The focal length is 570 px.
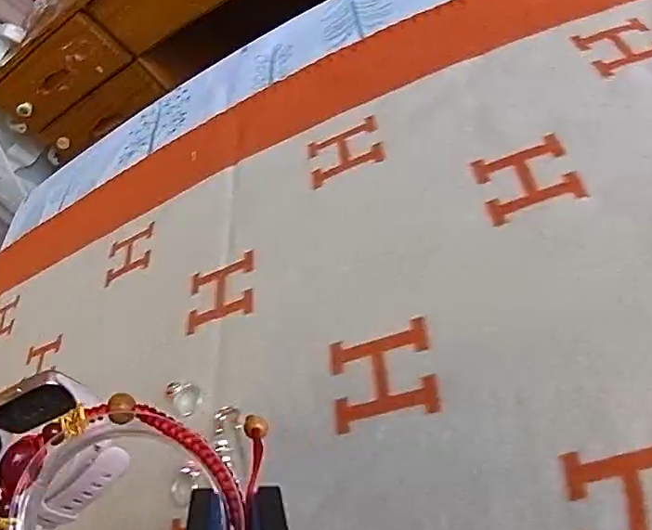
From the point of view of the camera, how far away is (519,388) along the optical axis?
196 millimetres

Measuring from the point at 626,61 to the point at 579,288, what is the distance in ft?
0.46

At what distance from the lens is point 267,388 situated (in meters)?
0.26

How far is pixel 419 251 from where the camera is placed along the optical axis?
0.26 m

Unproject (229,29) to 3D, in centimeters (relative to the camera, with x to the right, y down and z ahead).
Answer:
(-17.0, -46.7, 103.9)

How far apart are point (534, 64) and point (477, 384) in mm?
188

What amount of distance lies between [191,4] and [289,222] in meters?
0.82

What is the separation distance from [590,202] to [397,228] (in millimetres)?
93

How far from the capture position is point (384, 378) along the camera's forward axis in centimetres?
22.8

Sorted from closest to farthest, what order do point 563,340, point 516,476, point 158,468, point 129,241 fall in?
point 516,476 → point 563,340 → point 158,468 → point 129,241

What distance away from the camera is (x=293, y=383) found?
0.25 m

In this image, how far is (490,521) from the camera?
173 millimetres

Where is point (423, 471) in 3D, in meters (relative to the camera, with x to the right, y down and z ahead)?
(0.037, 0.074, 0.195)

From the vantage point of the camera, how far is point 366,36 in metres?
0.39

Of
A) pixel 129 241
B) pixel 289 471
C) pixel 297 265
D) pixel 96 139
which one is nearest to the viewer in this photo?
pixel 289 471

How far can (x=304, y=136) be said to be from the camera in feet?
1.17

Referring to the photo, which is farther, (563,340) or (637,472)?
(563,340)

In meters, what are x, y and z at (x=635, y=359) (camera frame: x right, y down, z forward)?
(0.111, 0.028, 0.179)

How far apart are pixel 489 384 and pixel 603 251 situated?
72mm

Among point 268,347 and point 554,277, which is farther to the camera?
point 268,347

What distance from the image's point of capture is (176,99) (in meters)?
0.51

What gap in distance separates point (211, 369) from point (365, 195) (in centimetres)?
12.1

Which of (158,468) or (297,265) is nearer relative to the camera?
(158,468)
